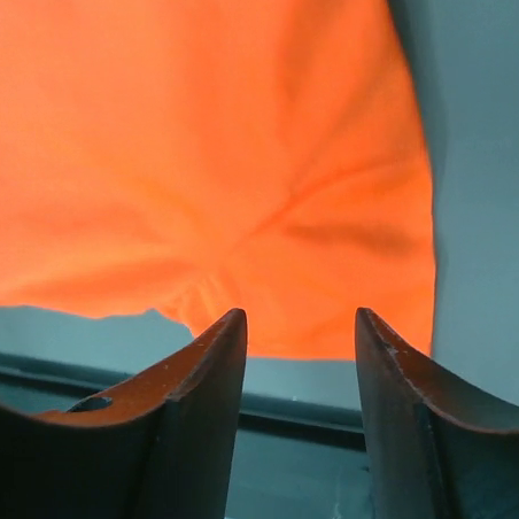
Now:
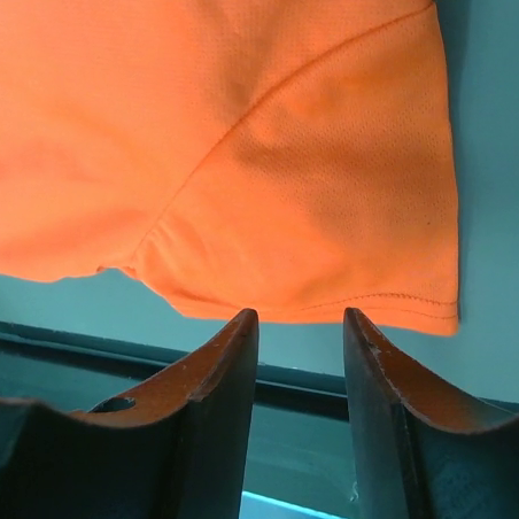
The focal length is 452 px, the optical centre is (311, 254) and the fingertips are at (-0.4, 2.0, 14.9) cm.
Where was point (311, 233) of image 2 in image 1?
[328, 290]
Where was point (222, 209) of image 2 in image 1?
[261, 267]
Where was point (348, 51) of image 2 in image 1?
[370, 171]
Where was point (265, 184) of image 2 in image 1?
[299, 252]
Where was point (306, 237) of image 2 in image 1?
[323, 292]
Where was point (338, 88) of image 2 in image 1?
[359, 193]
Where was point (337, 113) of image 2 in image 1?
[357, 208]
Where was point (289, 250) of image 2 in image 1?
[309, 301]
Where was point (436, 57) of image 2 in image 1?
[426, 179]
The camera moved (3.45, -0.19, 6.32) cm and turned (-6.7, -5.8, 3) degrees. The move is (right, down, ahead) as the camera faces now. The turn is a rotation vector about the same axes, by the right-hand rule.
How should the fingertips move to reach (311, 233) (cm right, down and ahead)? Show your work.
Match in image 1: (328, 290)
Lens distortion: small
Without the rotation = (328, 290) rotated by (6.7, 5.8, -3) degrees = (375, 235)
Shift in x = 375 − 311 = 64 px
Pixels from centre = 375 − 311 = 64 px
Depth = (focal length × move right − pixels from centre × move ahead) / shift = (452 × 3.45 − 64 × 6.32) / 64 = (1559.4 − 404.48) / 64 = 1154.92 / 64 = 18.0 cm
Right of the camera = (x − centre x) × depth / focal length = (311 − 311) × 18.0 / 452 = 0.0 cm
Down from the camera = (y − centre y) × depth / focal length = (233 − 254) × 18.0 / 452 = -0.8 cm
From the fingertips = (right, down, depth) − fingertips = (0.0, -0.8, 18.0) − (-0.4, 2.0, 14.9) = (0.4, -2.8, 3.1) cm
Would the fingertips close on that exact spot? no
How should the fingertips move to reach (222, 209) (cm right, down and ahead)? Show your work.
Match in image 1: (261, 267)
Lens distortion: small
Without the rotation = (261, 267) rotated by (6.7, 5.8, -3) degrees = (306, 215)
Shift in x = 306 − 222 = 84 px
Pixels from centre = 306 − 311 = -5 px
Depth = (focal length × move right − pixels from centre × move ahead) / shift = (452 × 3.45 − (-5) × 6.32) / 84 = (1559.4 − (-31.6)) / 84 = 1591 / 84 = 18.9 cm
Right of the camera = (x − centre x) × depth / focal length = (222 − 311) × 18.9 / 452 = -3.7 cm
Down from the camera = (y − centre y) × depth / focal length = (209 − 254) × 18.9 / 452 = -1.9 cm
From the fingertips = (right, down, depth) − fingertips = (-3.7, -1.9, 18.9) − (-0.4, 2.0, 14.9) = (-3.3, -3.9, 4.0) cm
Would the fingertips close on that exact spot? no
